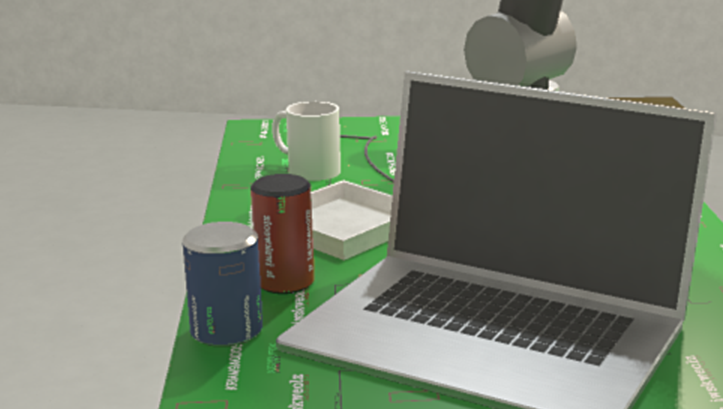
The distance from the camera to the mug at pixel [311, 140] is 1.56 metres.
The laptop at pixel [527, 252] lies at roughly 1.21 metres from the camera.
The estimated depth of the point at [683, 360] from the camera is 1.07 metres.
Seen from the camera, the can at pixel [284, 232] lies at a depth of 1.20 metres.
Between the point at [282, 337] and the point at [714, 250], the one more in the foreground is the point at [282, 337].
The distance between the lens and the point at [594, 213] is 1.16 metres.
Of the point at [291, 405] and the point at [437, 226], the shallower in depth is the point at [291, 405].
